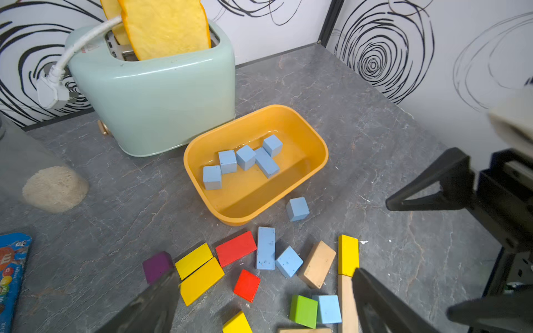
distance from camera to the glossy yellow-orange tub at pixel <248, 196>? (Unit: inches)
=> about 13.8 inches
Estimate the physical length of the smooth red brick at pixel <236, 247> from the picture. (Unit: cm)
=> about 6.0 centimeters
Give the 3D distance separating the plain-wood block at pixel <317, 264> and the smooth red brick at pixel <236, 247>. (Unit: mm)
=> about 127 millimeters
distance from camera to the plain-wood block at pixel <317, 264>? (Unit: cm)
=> about 28.5 centimeters
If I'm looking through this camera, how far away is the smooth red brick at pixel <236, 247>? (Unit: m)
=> about 0.292 meters
